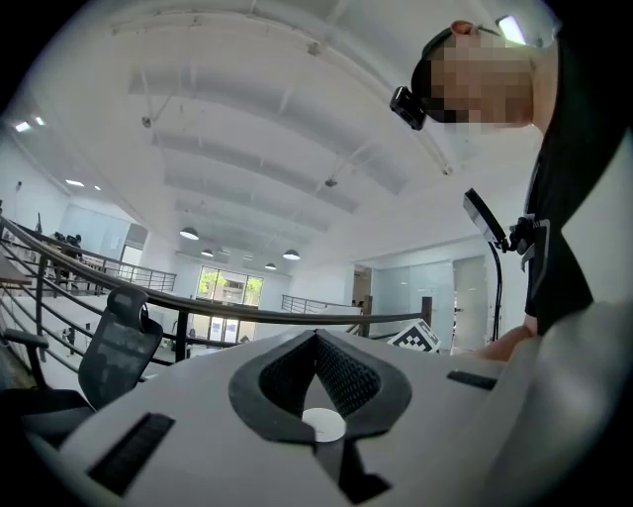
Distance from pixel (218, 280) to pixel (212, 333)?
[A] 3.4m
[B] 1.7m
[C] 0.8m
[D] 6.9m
[A] 3.4m
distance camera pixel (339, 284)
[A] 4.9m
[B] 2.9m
[A] 4.9m
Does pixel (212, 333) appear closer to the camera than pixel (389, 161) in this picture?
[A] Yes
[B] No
[B] No
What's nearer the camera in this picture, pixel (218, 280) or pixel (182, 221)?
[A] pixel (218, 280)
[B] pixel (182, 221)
[B] pixel (182, 221)
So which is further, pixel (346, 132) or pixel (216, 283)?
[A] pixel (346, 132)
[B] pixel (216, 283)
[B] pixel (216, 283)
